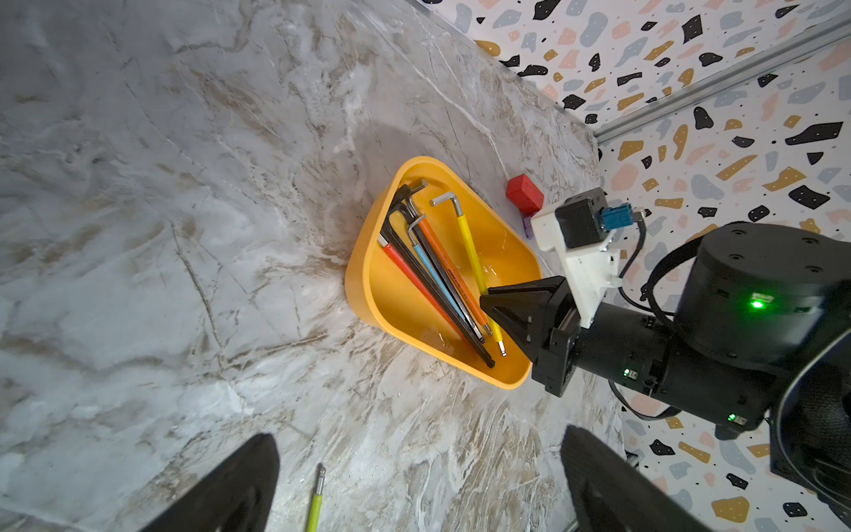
Q1. Which way should I jog the tool to line it up with the red block at column 524, row 194, left or right?
A1. right

Q2. How far to go forward till I'm level with the red block at column 524, row 194? (Unit: centimetres) Roughly is fine. Just the number.
A2. 38

